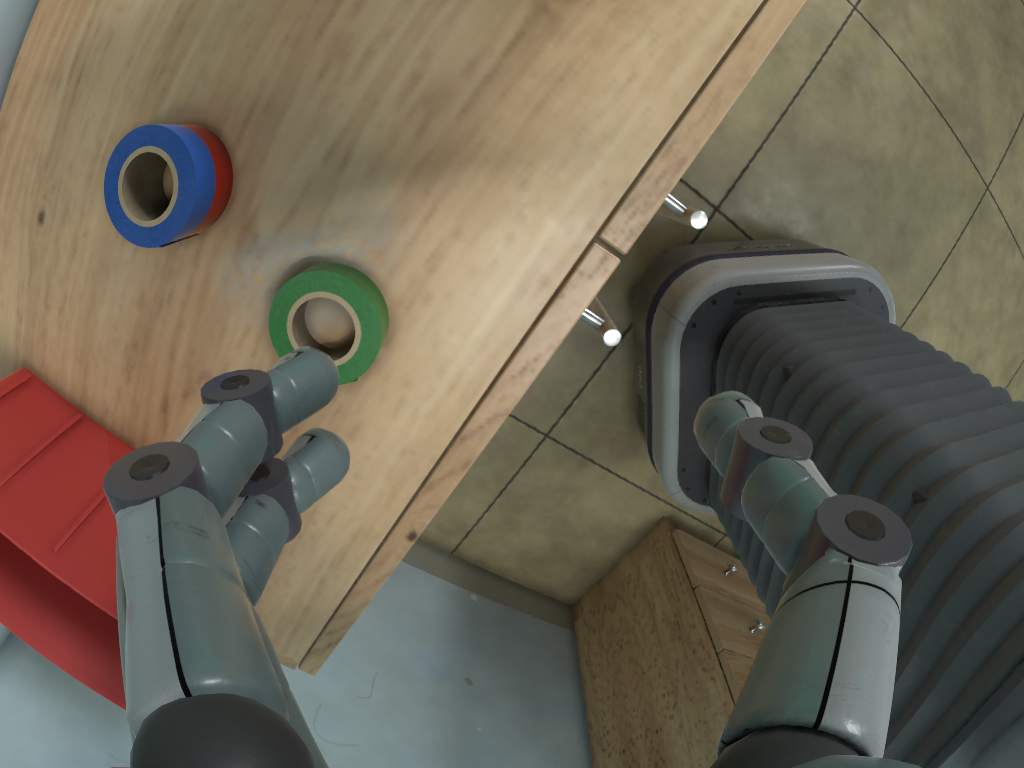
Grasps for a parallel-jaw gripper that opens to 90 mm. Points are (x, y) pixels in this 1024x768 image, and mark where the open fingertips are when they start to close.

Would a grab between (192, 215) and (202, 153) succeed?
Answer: No

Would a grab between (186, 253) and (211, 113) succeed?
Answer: Yes

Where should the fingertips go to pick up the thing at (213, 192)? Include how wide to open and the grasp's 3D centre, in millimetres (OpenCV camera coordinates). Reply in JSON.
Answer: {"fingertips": [[176, 105], [185, 257]], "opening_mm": 85, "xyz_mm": [-178, -108, 221]}

